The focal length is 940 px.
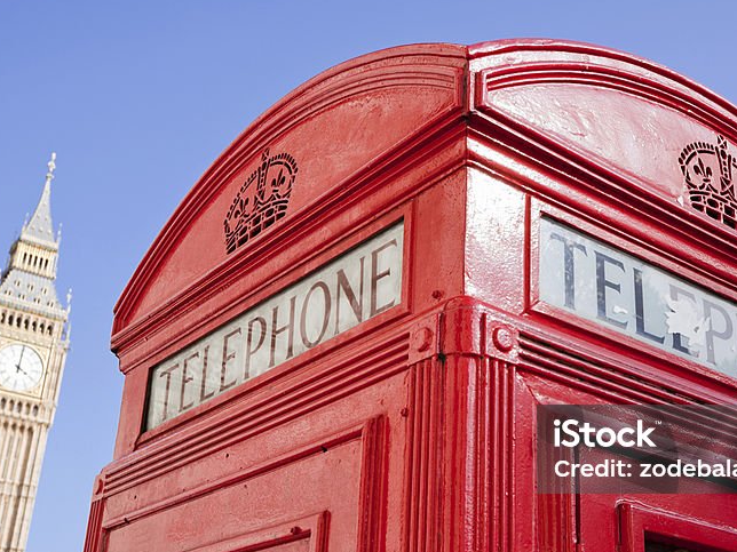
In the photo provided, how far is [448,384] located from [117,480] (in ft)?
5.73

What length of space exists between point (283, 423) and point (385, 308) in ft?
1.44

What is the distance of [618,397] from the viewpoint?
2162 millimetres

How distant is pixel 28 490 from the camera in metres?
67.7

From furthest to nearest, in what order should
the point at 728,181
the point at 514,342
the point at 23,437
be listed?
the point at 23,437, the point at 728,181, the point at 514,342

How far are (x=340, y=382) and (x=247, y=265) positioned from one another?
2.69 feet

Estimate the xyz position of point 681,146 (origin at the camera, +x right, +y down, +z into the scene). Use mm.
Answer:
(944, -391, 2798)

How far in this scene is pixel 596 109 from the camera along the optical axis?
258 cm

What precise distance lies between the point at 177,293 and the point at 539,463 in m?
1.73

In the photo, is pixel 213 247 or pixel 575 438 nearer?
pixel 575 438

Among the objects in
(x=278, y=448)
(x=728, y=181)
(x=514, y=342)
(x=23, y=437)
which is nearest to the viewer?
(x=514, y=342)

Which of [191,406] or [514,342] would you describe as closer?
[514,342]

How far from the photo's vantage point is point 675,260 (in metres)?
2.54

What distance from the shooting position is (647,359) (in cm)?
229

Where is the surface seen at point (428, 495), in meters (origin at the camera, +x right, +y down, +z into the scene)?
(0.12, 0.44, 1.87)

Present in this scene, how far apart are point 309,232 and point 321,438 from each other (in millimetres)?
680

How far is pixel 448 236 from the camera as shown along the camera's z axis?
7.06 feet

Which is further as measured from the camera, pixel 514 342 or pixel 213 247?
pixel 213 247

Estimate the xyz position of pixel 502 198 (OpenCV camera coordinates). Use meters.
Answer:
(0.32, -0.19, 2.24)

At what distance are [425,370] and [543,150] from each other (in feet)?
2.27

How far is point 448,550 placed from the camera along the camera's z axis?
5.86ft

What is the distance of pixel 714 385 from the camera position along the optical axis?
95.4 inches

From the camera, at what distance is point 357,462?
2.09 metres
